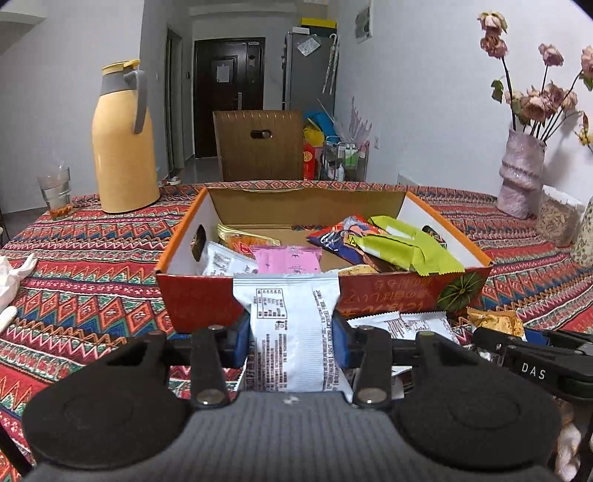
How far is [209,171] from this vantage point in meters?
3.66

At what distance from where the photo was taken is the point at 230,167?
1.09 m

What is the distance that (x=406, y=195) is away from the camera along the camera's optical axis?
1.395 ft

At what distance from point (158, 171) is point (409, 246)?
10.701 feet

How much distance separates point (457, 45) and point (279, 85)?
3879mm

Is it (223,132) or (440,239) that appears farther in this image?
(223,132)

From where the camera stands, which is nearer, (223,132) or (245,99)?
(223,132)

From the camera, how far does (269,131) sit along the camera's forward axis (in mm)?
1113

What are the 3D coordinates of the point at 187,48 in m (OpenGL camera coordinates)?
(-1.654, 3.137, -3.309)

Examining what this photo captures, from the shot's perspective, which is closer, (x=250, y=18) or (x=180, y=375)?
(x=180, y=375)

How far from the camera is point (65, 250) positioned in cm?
35.1

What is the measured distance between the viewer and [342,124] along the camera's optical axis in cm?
253.7

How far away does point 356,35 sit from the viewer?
6.143 feet

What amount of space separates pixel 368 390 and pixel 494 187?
1.08 metres

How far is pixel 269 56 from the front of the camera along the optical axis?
12.505 ft

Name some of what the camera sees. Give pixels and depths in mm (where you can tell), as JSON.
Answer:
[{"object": "jar", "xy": [556, 218]}, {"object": "red cardboard box", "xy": [390, 293], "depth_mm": 231}, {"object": "yellow thermos", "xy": [124, 148], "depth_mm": 435}, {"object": "glass", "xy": [55, 192]}, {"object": "white snack packet", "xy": [292, 326], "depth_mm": 127}]

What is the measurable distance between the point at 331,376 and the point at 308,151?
1.95 m

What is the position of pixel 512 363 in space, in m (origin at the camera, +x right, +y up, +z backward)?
(0.157, -0.083, -0.138)
